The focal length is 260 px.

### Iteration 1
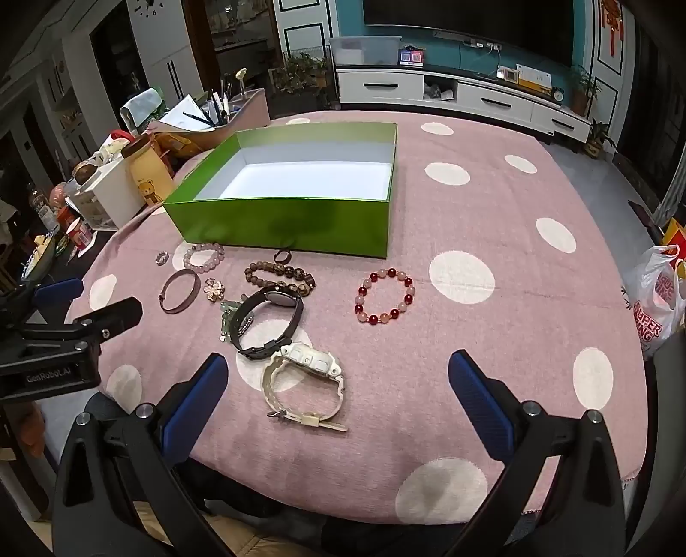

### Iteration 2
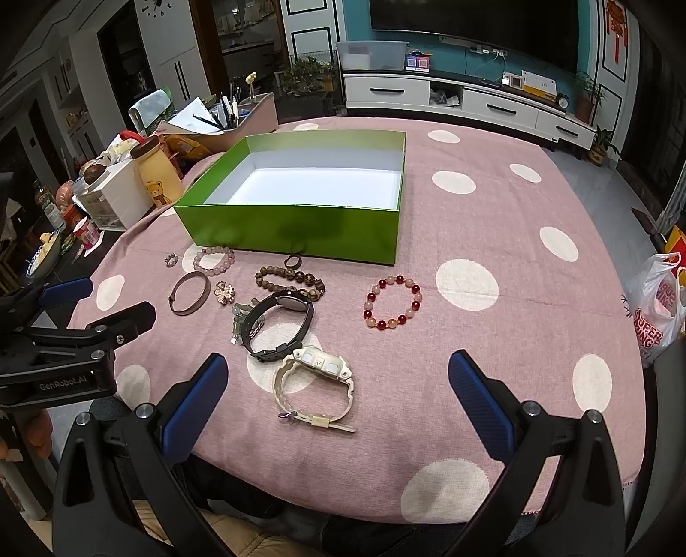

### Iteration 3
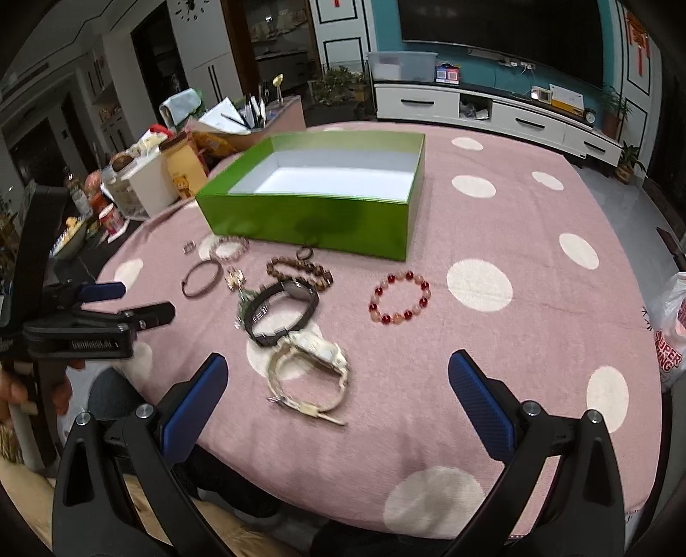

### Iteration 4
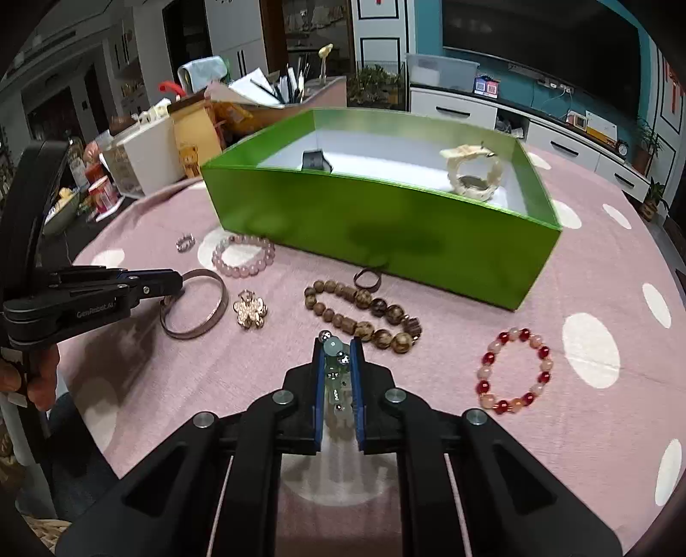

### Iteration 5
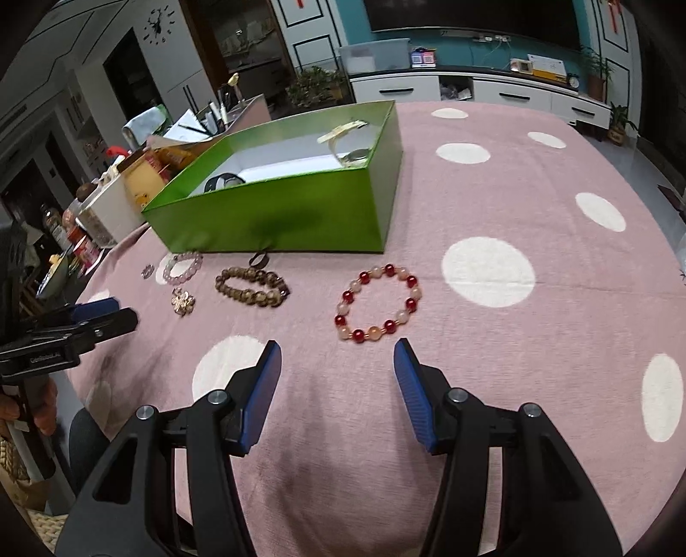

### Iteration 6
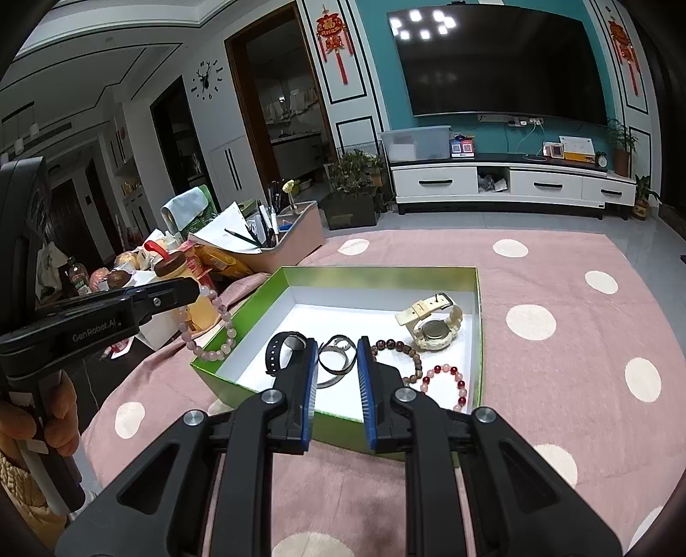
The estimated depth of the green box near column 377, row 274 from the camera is 0.33 meters.
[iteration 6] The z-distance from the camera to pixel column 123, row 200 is 3.09 meters.
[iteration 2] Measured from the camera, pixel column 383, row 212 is 0.23 meters away.
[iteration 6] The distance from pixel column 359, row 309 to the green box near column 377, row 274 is 0.07 meters.
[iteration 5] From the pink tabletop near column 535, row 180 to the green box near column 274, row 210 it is 0.28 meters.
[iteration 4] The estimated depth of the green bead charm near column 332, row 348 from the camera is 0.12 meters.
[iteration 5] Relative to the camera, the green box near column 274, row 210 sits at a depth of 0.20 meters.
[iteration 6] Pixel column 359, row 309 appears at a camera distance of 0.38 meters.
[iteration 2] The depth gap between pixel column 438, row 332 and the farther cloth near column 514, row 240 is 0.06 meters.
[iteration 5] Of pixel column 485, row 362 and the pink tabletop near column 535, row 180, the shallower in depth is pixel column 485, row 362.
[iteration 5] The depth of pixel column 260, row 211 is 0.20 meters.
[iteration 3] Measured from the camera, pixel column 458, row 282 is 0.25 meters away.
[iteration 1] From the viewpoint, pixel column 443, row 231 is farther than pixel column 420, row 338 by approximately 0.07 meters.
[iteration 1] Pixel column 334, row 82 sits 1.61 meters from the camera.
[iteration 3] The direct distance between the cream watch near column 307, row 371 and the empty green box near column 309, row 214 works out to 0.15 meters.
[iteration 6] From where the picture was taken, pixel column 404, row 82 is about 1.55 meters away.
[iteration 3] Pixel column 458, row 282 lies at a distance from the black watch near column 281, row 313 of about 0.18 meters.
